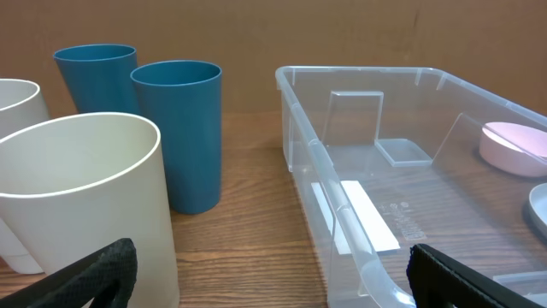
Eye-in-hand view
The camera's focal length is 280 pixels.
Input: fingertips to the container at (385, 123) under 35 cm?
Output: No.
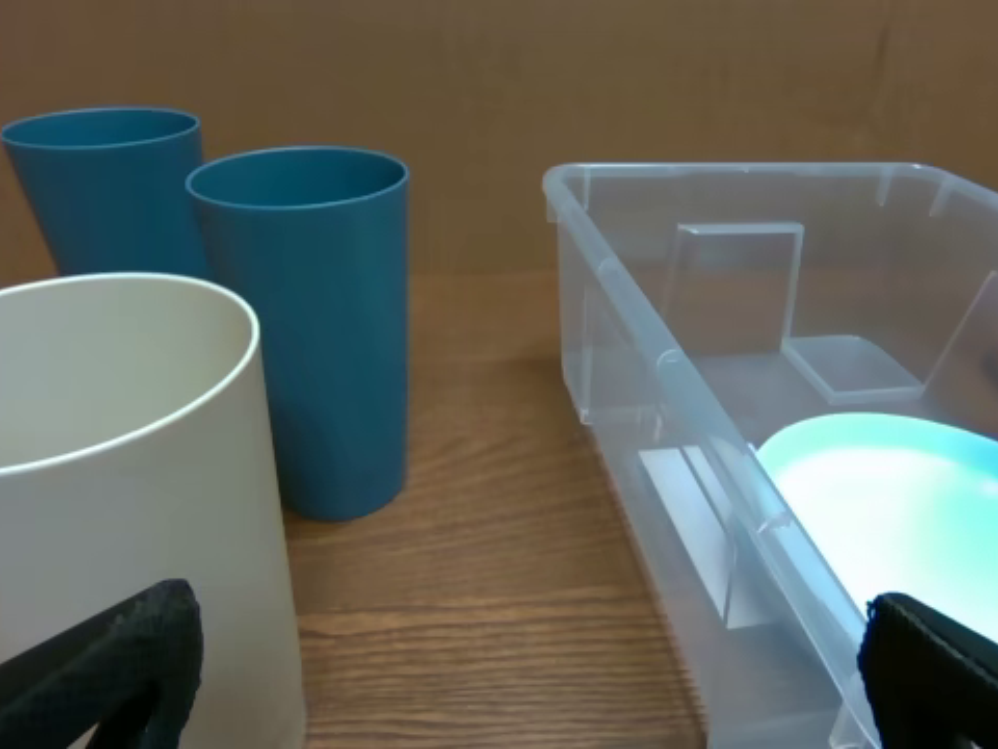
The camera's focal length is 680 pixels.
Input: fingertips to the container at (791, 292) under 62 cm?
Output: Yes.
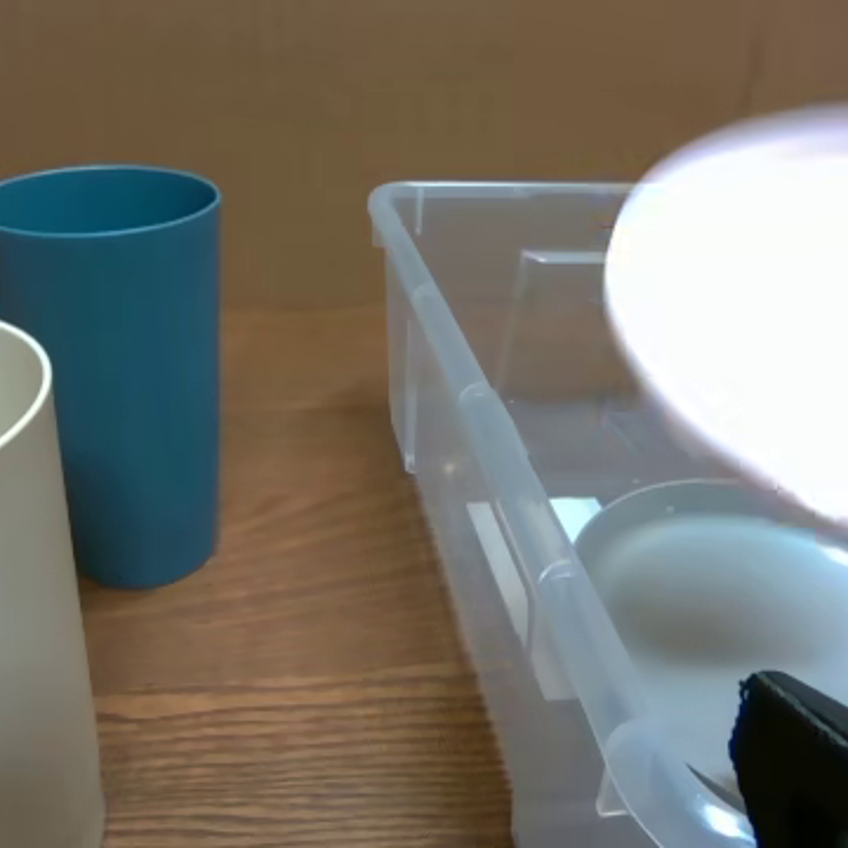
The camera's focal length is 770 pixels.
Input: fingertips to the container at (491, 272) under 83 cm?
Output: Yes.
